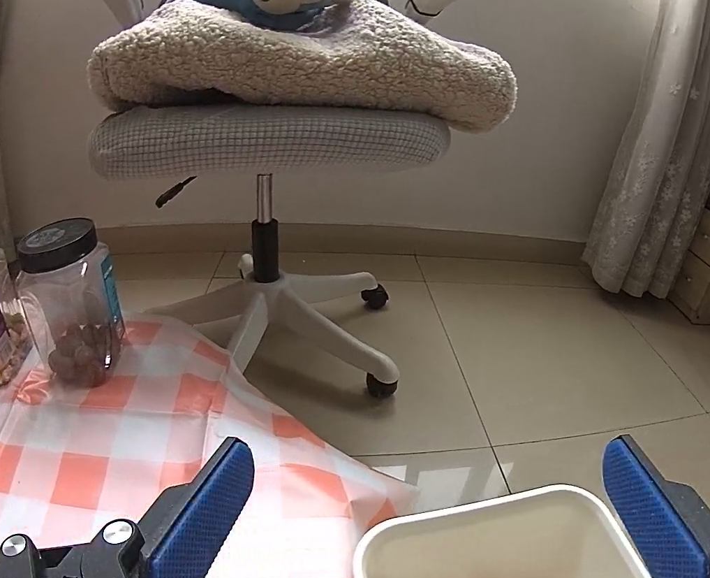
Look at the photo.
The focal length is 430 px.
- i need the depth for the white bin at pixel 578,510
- Looks like 30.8cm.
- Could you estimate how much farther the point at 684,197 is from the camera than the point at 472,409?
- Close to 20.7cm.
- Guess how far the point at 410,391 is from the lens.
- About 81.0cm.
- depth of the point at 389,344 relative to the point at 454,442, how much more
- Close to 23.6cm.
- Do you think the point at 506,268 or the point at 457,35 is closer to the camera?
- The point at 457,35, I think.
